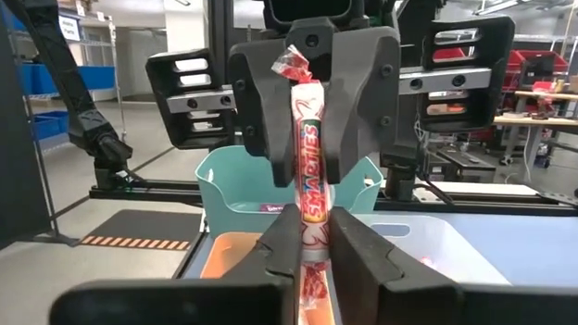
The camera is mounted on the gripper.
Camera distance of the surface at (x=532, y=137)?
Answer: 3043mm.
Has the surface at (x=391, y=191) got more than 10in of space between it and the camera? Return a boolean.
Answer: True
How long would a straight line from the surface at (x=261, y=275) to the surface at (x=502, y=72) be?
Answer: 148mm.
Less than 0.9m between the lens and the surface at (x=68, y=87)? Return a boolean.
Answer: True
